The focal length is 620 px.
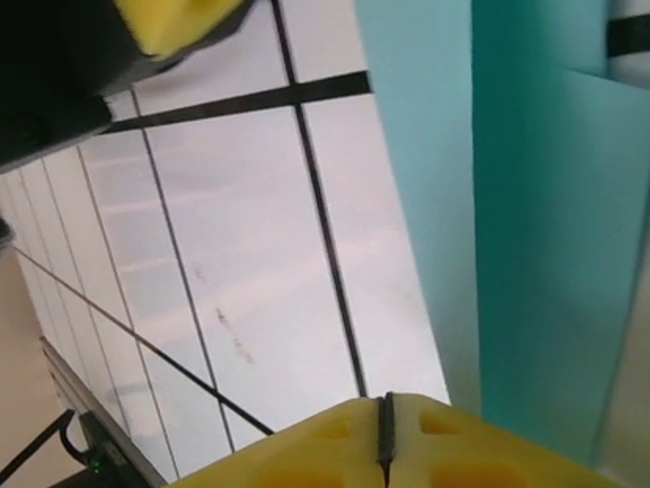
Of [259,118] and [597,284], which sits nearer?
[597,284]

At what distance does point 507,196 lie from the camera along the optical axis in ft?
0.248

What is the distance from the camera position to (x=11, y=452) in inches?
28.42

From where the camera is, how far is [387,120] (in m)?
0.089

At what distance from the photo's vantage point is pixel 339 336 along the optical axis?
141mm

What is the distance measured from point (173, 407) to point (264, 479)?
0.780 ft

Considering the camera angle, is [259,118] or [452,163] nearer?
[452,163]

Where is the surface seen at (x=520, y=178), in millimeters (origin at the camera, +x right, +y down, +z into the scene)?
(24, -8, 74)

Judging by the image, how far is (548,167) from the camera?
0.233 feet

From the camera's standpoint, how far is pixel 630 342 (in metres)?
0.077

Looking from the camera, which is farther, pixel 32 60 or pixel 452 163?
pixel 32 60

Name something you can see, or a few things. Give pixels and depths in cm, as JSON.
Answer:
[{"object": "paper", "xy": [547, 165], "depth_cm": 7.1}]

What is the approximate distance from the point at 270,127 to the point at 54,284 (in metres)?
0.421

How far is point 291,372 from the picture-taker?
170 millimetres

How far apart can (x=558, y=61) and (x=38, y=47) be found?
0.271 feet

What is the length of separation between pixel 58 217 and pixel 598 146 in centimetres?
37.8

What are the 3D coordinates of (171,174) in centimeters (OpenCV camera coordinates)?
(-4.8, -2.2, 19.9)

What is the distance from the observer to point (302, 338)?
158 mm
